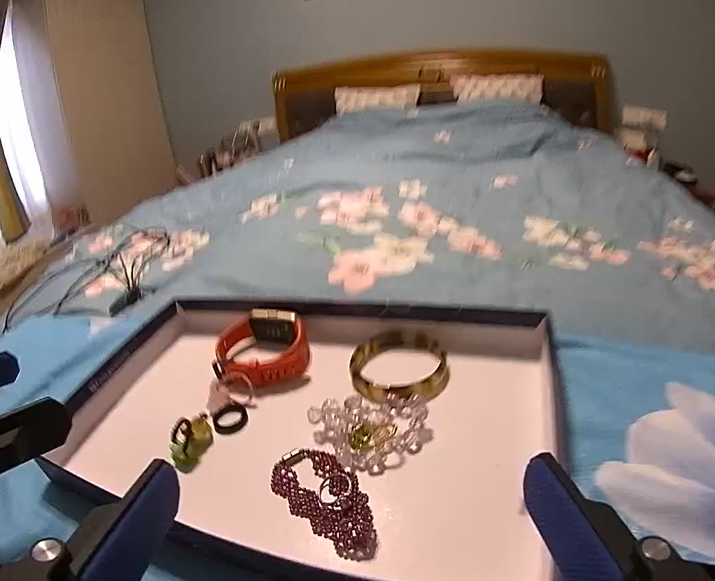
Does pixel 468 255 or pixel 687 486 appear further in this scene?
pixel 468 255

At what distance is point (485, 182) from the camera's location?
99.5 cm

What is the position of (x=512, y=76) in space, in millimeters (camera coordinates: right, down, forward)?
(722, -1033, 1727)

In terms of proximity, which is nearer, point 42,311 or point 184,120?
point 42,311

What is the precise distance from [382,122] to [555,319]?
1.599 m

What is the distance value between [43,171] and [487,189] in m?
2.647

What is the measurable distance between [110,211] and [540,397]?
272.7 cm

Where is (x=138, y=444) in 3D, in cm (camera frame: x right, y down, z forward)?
(-14.0, 9.5, 23.1)

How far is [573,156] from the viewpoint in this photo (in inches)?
50.46

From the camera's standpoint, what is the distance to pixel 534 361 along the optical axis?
255 millimetres

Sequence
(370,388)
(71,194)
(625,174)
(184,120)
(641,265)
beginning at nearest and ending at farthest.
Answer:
(370,388), (641,265), (625,174), (71,194), (184,120)

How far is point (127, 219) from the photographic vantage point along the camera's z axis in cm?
118.8

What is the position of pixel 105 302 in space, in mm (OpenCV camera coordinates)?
(-478, 9, 703)

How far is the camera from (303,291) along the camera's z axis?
516mm

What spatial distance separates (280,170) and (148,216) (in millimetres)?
452

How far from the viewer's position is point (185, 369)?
0.297m

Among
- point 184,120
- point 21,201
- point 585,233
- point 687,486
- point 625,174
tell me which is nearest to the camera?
point 687,486

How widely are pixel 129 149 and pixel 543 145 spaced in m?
2.395

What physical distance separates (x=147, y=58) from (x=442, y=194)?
103.29 inches

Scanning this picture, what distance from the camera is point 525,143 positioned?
146.0cm

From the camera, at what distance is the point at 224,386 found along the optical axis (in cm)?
26.5

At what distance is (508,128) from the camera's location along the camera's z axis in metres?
1.553

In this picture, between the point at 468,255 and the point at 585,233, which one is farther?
the point at 585,233
